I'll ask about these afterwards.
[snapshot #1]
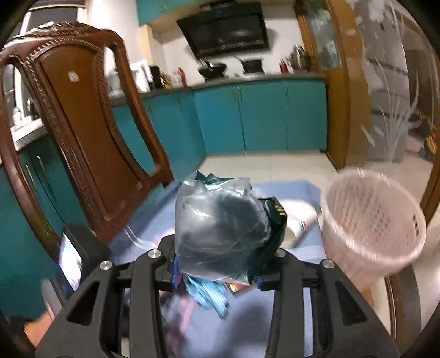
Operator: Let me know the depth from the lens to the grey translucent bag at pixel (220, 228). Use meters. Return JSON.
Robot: {"estimate_m": 0.07}
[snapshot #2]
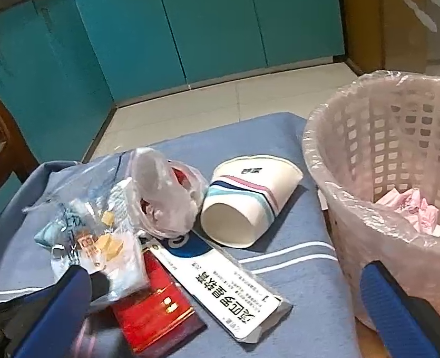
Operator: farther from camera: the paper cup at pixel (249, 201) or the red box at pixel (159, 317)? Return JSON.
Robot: {"estimate": "paper cup"}
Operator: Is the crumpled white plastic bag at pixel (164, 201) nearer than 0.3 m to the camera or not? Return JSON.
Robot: {"estimate": true}
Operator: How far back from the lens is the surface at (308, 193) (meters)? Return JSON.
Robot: {"estimate_m": 0.31}
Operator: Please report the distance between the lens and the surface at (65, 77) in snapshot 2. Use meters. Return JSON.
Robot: {"estimate_m": 1.21}
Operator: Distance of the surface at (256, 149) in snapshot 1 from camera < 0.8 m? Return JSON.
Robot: {"estimate": false}
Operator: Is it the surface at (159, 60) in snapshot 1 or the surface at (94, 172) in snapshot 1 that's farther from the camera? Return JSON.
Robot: {"estimate": "surface at (159, 60) in snapshot 1"}
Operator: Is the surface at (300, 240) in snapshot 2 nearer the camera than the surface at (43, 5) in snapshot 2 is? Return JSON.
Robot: {"estimate": true}
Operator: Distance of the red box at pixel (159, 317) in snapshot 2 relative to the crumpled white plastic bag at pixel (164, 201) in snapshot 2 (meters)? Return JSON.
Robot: {"estimate_m": 0.09}
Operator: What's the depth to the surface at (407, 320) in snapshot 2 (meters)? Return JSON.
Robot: {"estimate_m": 0.07}
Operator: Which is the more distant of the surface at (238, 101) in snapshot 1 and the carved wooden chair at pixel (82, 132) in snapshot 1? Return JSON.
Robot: {"estimate": "surface at (238, 101) in snapshot 1"}
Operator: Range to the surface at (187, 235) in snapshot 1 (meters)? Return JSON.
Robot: {"estimate_m": 0.07}
